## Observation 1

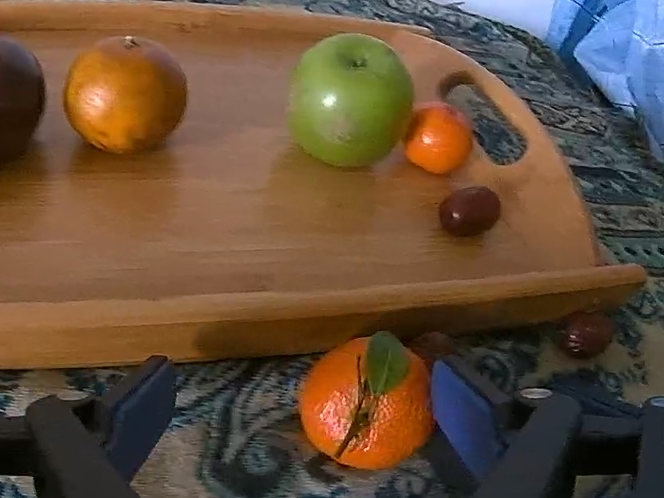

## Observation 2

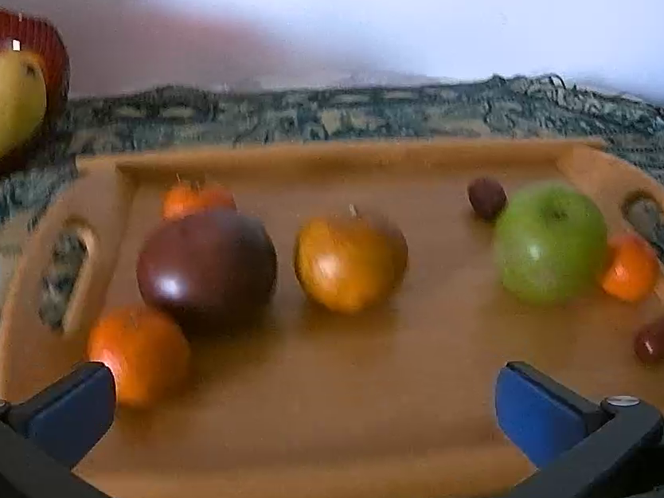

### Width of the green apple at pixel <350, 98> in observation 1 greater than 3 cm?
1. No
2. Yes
2

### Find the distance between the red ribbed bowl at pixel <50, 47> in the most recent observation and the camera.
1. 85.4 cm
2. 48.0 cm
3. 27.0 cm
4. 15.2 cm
2

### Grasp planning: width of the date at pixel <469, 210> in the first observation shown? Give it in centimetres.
2.1 cm

